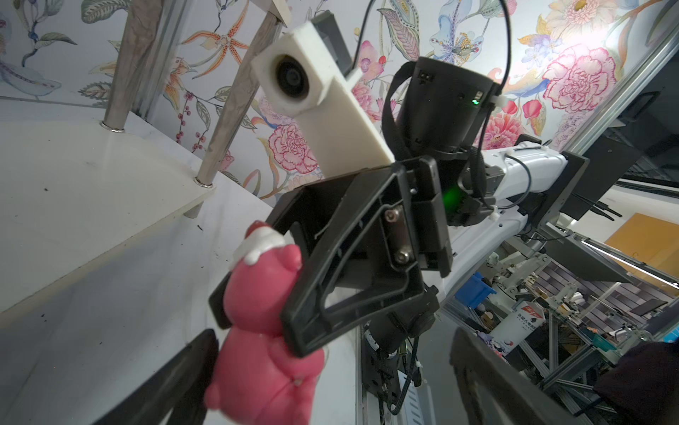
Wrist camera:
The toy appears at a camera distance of 7.3 centimeters.
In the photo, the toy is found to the left of the gripper.
